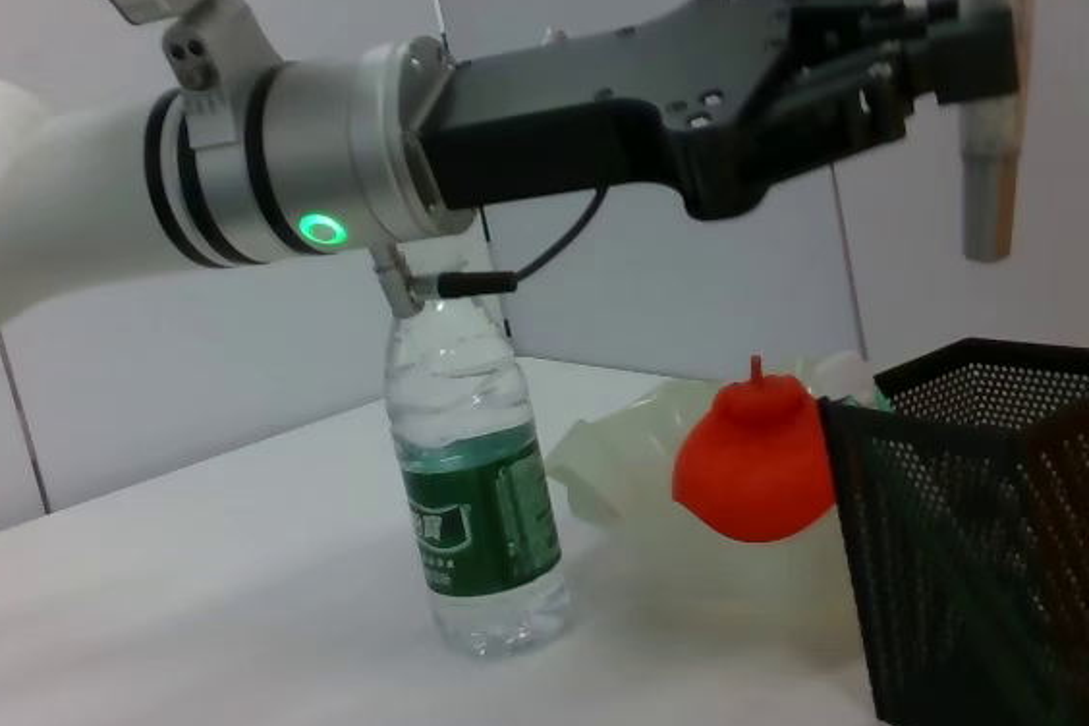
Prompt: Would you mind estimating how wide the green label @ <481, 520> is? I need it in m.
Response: approx. 0.057m

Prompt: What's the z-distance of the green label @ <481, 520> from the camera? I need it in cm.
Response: approx. 47.6cm

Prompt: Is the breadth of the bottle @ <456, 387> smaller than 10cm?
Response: yes

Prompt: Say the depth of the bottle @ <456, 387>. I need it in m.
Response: approx. 0.474m

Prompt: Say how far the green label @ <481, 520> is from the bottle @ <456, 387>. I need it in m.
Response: approx. 0.055m

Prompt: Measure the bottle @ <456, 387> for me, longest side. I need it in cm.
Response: approx. 14.8cm

